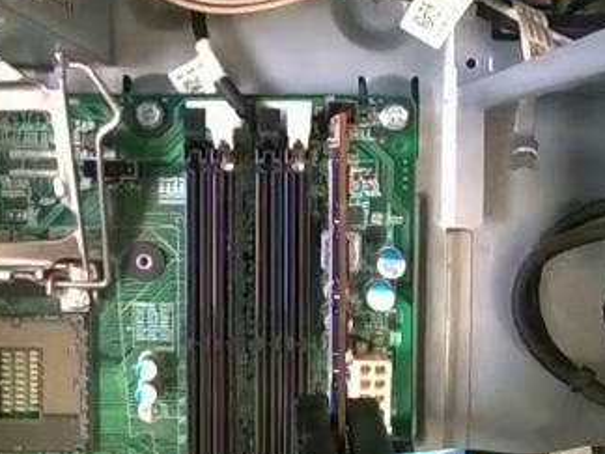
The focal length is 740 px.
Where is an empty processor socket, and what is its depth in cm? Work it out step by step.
Location: (15, 380)
Edges: (19, 320), (19, 451)
Size in pixels = 451 - 320 = 131 px
Physical size ~ 4.0 cm
Distance from the camera = focal length * physical size / size in pixels = 740 * 4.0 / 131 = 22.6 cm
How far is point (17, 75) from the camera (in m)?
0.192
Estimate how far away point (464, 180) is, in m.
0.225
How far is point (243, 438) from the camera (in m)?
0.218
